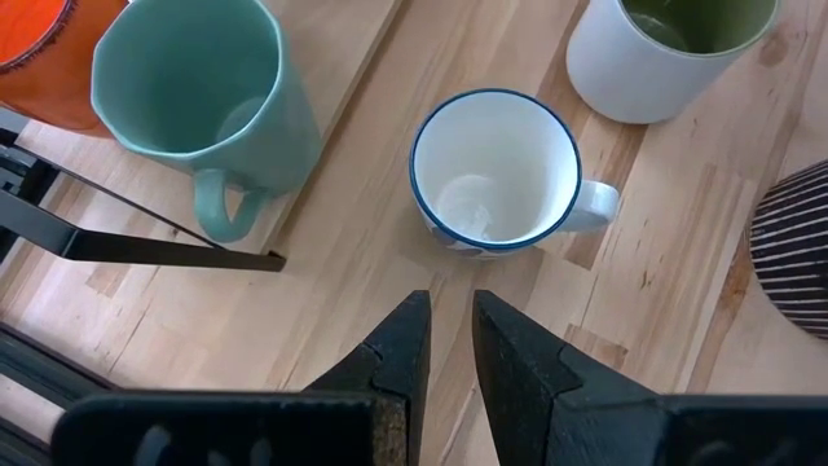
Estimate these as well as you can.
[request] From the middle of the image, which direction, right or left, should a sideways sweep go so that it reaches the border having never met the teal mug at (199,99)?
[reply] Right.
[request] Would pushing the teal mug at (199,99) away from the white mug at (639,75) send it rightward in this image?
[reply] No.
